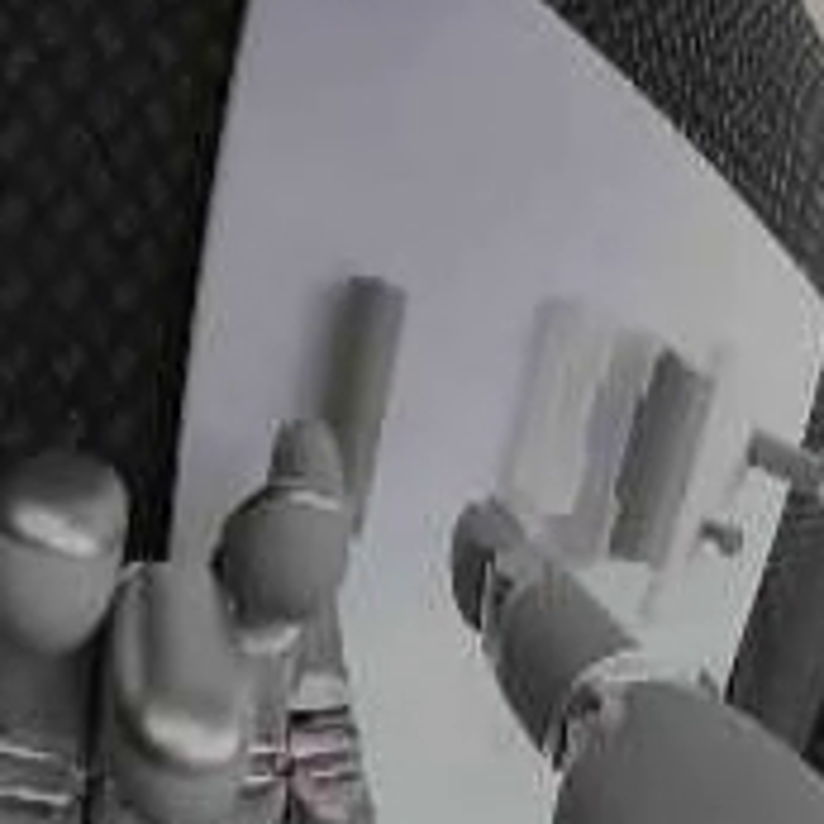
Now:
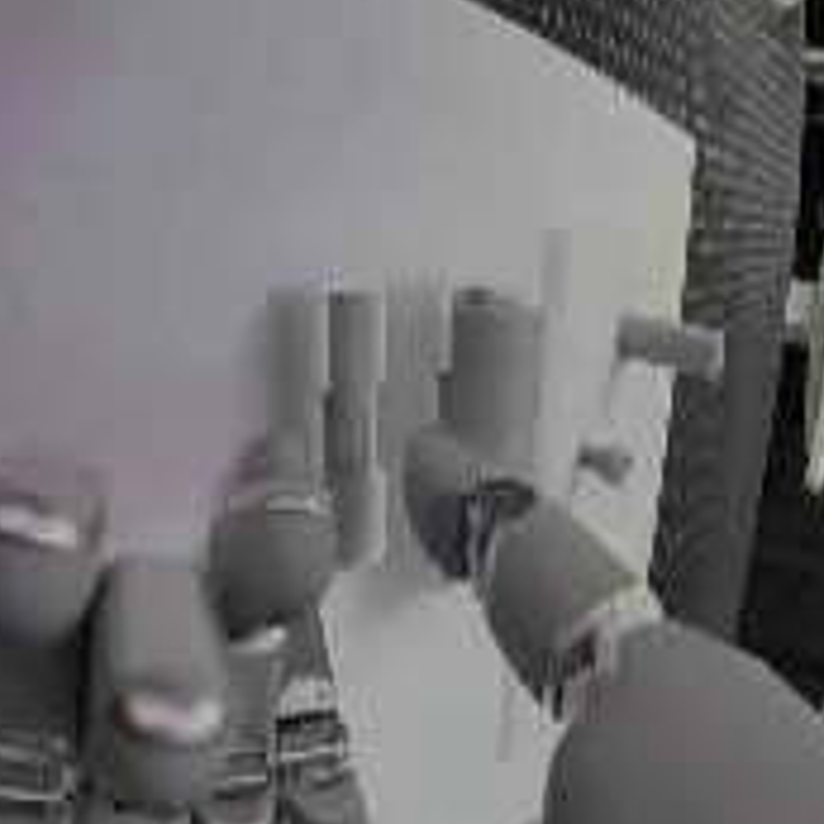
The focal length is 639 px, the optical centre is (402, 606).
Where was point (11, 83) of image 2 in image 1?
[440, 84]
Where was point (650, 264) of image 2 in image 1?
[780, 402]
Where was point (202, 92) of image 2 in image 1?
[535, 146]
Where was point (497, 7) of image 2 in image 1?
[709, 162]
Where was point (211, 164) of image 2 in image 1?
[530, 194]
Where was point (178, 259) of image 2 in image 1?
[500, 244]
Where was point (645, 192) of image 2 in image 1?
[786, 343]
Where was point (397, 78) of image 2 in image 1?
[642, 188]
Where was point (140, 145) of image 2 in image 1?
[497, 161]
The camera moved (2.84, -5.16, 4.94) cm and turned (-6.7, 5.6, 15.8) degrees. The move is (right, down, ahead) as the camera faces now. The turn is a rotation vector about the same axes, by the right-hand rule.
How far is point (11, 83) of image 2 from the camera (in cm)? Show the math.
Match in image 1: (440, 84)
Lens distortion: too large to triangulate
Estimated depth ≈ 7.9 cm
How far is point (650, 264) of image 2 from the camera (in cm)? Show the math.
Match in image 1: (780, 402)
Lens distortion: too large to triangulate
Estimated depth ≈ 27.1 cm
